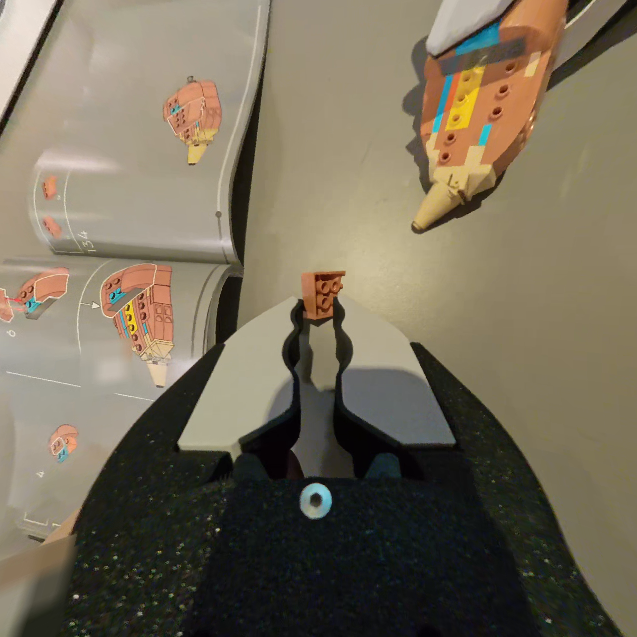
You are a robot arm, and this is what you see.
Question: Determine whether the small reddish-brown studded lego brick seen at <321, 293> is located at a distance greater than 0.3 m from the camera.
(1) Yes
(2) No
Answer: 2

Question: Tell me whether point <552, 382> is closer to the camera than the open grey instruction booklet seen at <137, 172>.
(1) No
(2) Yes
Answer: 2

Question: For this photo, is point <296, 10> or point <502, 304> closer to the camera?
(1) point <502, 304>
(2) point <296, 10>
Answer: 1

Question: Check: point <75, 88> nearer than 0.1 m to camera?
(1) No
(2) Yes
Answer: 1

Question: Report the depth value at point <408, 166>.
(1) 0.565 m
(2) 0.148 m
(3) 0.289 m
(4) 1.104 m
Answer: 2

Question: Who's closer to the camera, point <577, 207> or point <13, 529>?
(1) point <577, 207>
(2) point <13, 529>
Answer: 1

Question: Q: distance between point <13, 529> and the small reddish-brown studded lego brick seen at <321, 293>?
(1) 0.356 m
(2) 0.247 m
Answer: 2

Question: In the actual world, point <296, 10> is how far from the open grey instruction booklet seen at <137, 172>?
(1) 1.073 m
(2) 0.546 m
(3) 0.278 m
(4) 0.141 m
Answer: 4

